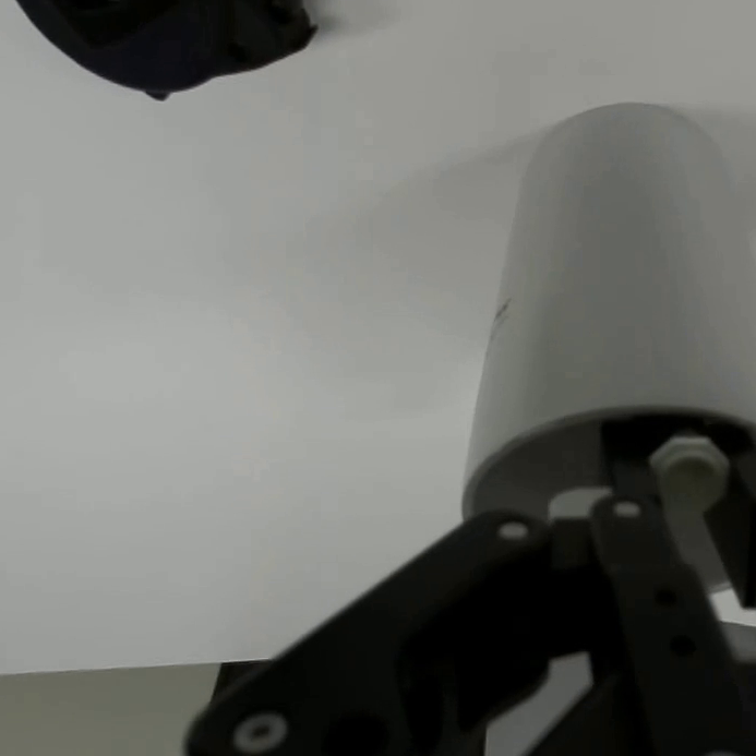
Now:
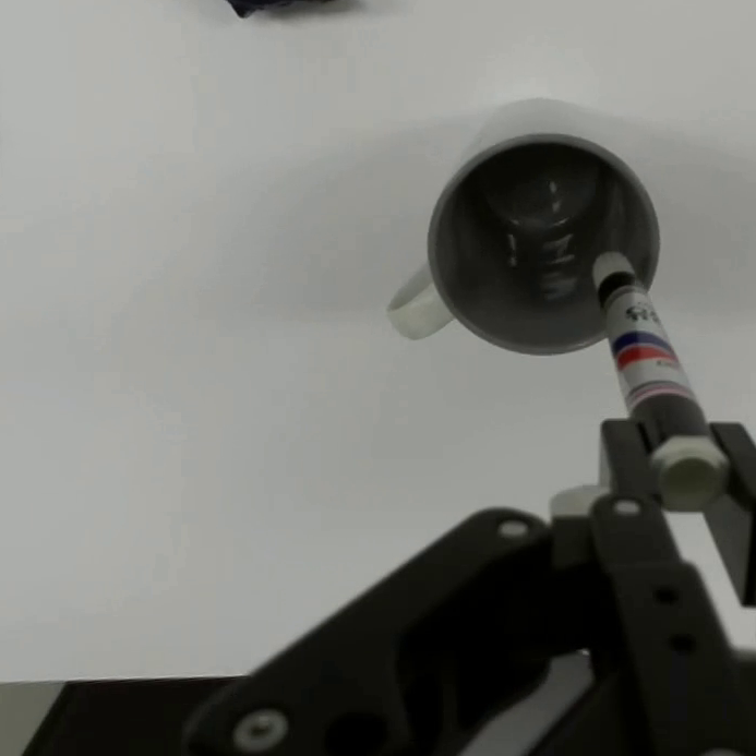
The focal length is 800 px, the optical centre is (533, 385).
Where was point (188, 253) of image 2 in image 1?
[207, 347]
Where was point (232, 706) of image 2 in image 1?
on the gripper
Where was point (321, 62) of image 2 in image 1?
[301, 122]
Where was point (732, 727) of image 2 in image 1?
on the gripper
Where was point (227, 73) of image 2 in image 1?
[181, 154]
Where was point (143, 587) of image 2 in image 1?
[267, 604]
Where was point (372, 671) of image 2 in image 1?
on the gripper
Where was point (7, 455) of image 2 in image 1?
[96, 524]
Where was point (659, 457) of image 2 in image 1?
on the gripper
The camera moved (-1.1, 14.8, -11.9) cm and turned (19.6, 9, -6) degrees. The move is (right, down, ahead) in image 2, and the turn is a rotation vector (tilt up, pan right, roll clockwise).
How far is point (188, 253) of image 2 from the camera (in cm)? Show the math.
Same point in image 1: (207, 347)
Lens distortion: small
Corrected for the turn = (207, 347) rotated by (-19.6, -9, 6) degrees = (23, 590)
Disparity in y = 590 − 253 = 337 px
Pixels from centre = 590 − 385 = 205 px
Depth = (focal length × move down − pixels from centre × move ahead) / disparity = (800 × 14.8 − 205 × (-11.9)) / 337 = (11840 − (-2439.5)) / 337 = 14279.5 / 337 = 42.4 cm
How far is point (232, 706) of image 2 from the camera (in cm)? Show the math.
Same point in image 1: it moves with the camera, so can't triangulate
Estimated depth ≈ 8.6 cm
